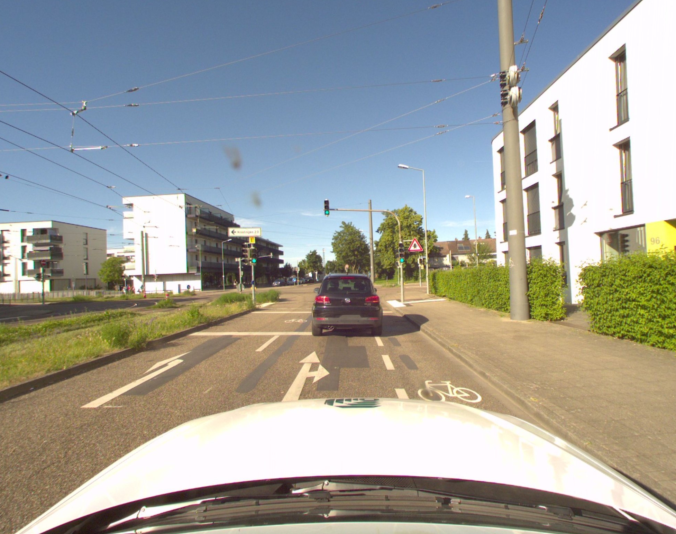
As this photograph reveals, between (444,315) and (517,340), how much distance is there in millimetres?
4603

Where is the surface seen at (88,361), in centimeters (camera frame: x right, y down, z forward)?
(-437, 164, 598)

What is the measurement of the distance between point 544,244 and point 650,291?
9812mm

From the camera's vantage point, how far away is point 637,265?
233 inches

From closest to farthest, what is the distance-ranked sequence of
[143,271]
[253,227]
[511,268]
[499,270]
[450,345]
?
1. [450,345]
2. [511,268]
3. [499,270]
4. [253,227]
5. [143,271]

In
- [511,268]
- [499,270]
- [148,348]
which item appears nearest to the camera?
[148,348]

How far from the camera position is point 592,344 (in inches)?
236

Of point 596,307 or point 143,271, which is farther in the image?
point 143,271

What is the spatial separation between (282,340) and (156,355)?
2.61m

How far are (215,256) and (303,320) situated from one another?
2362 inches

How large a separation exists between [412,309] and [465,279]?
2984 millimetres

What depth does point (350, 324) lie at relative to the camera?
8275mm

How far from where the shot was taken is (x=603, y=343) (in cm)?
610

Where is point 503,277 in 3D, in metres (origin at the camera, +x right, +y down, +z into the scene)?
(5.38, 0.34, 10.76)

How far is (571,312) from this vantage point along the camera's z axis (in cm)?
981

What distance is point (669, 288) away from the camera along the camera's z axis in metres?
5.37

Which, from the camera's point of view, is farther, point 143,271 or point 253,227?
point 143,271

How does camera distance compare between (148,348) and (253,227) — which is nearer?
(148,348)

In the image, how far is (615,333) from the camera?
6.61 metres

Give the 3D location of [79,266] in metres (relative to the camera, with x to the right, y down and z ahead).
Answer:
(-49.27, -0.13, 65.30)

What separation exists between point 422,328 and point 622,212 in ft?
25.6

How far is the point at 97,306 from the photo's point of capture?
2852cm

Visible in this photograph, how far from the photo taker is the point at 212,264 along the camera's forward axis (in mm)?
66153
